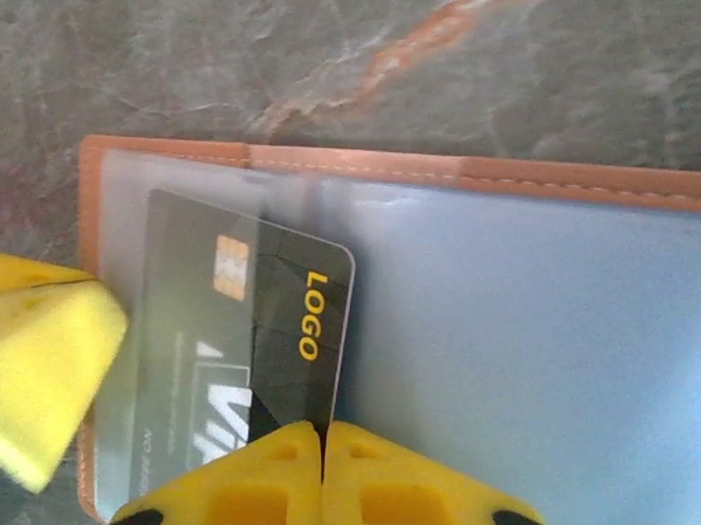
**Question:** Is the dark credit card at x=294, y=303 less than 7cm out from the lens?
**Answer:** No

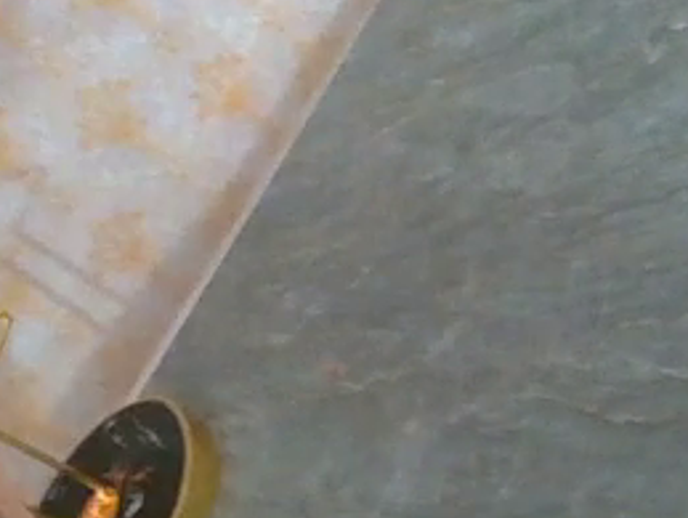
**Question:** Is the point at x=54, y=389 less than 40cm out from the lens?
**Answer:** No

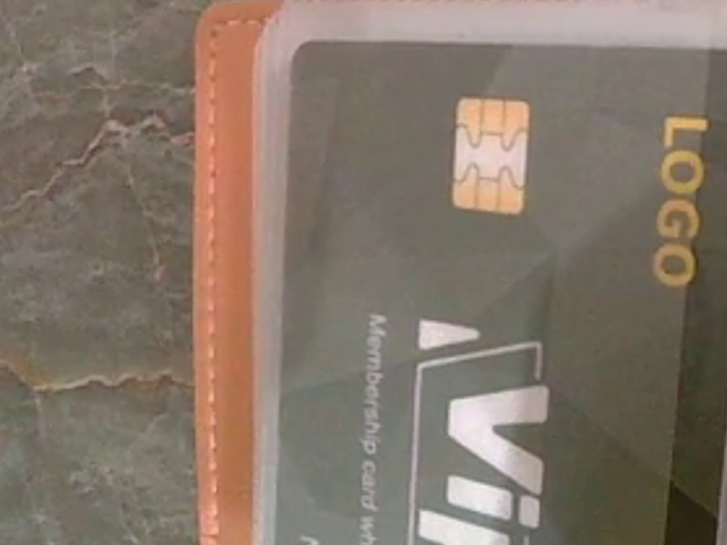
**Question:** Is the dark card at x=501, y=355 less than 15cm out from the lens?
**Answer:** Yes

